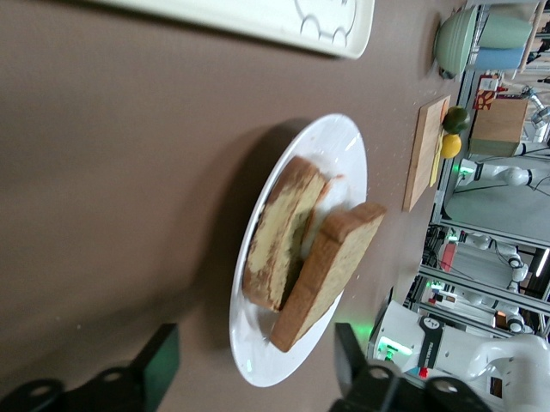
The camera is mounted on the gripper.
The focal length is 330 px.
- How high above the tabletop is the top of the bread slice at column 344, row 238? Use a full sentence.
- The top of the bread slice at column 344, row 238 is 6.8 centimetres above the tabletop.
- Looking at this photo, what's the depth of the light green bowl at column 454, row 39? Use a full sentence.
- The light green bowl at column 454, row 39 lies at roughly 64.8 centimetres from the camera.
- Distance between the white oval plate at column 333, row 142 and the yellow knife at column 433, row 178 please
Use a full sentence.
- Measured in 3D, the distance from the white oval plate at column 333, row 142 to the yellow knife at column 433, row 178 is 86.3 centimetres.
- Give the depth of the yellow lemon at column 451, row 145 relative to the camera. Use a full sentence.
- From where the picture was taken, the yellow lemon at column 451, row 145 is about 98.3 centimetres away.
